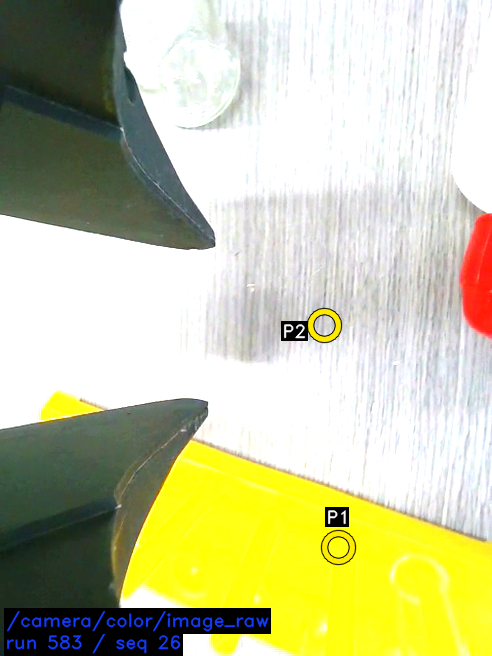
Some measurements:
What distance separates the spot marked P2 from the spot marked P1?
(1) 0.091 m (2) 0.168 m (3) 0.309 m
1
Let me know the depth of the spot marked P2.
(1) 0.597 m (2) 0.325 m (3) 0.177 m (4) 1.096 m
3
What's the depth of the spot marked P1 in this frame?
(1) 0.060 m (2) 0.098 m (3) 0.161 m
3
